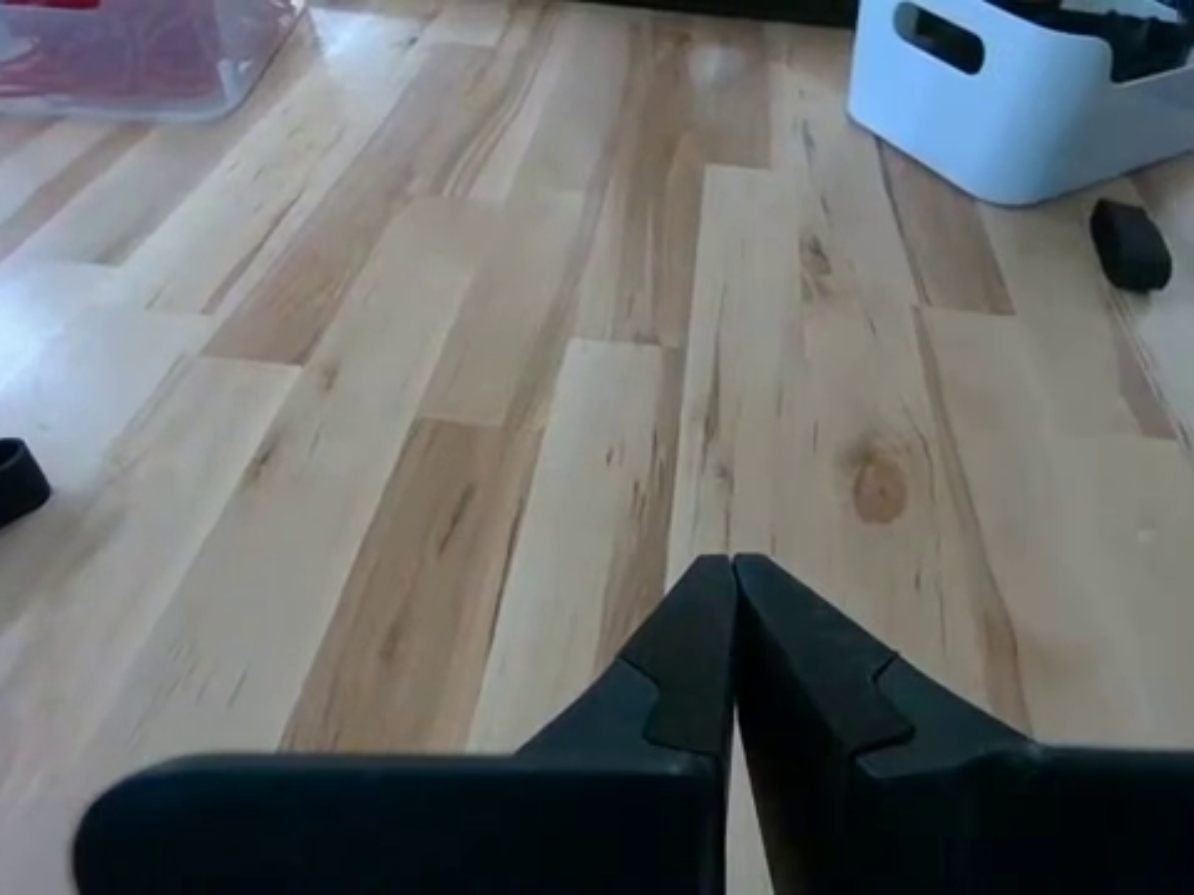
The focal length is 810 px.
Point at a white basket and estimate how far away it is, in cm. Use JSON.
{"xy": [1026, 128], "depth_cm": 35.5}
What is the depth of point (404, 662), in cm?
20.6
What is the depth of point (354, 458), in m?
0.252
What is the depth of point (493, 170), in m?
0.377
